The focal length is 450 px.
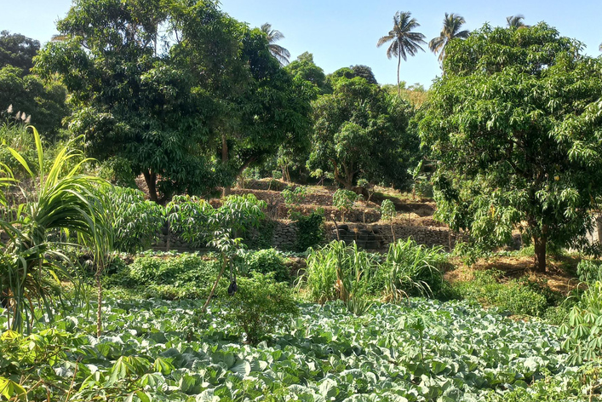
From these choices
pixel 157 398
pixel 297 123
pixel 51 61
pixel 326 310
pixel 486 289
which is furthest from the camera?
pixel 297 123

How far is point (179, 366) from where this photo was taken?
3.06 meters

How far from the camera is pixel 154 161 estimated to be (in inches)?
418

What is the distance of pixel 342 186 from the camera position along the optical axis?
22.4 meters

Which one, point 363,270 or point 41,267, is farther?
point 363,270

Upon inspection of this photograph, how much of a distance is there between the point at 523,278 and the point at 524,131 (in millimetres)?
2726

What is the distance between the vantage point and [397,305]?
6.27 meters

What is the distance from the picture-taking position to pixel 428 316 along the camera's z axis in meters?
5.21

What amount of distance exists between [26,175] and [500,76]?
11.9m

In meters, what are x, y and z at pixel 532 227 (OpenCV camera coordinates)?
(4.14, 0.48, 7.94)

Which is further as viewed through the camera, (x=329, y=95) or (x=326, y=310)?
(x=329, y=95)

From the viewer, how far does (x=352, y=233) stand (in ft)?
47.9

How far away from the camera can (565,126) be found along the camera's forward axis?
6.61 metres

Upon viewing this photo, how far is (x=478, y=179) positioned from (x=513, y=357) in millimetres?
5183

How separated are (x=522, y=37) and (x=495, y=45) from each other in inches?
31.5

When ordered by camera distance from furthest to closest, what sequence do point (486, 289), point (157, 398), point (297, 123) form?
point (297, 123) → point (486, 289) → point (157, 398)

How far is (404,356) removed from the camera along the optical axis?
11.5 feet

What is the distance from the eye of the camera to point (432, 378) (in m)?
3.32

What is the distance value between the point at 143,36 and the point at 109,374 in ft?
37.7

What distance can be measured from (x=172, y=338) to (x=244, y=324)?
2.01ft

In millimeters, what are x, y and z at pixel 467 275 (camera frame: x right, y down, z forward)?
(3444, 1538, 9195)

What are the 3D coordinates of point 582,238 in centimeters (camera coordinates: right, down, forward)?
(506, 68, 796)

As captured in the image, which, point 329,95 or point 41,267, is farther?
point 329,95
